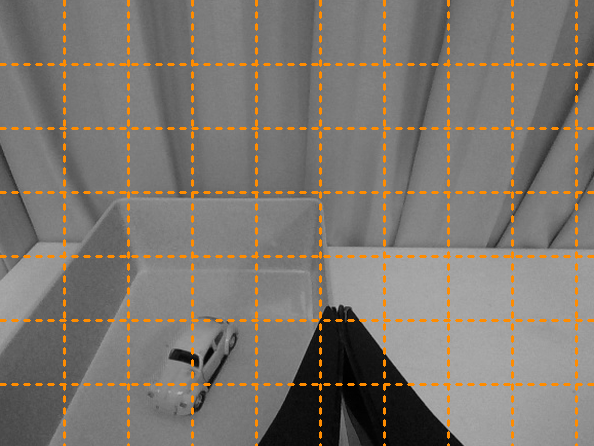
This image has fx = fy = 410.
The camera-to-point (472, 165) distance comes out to 19.2 in.
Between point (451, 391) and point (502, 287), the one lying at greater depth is point (502, 287).
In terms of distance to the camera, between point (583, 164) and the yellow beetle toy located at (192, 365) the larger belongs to point (583, 164).
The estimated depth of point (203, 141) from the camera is 19.1 in.
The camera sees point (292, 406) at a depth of 2.6 in.
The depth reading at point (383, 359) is 3.1 in.
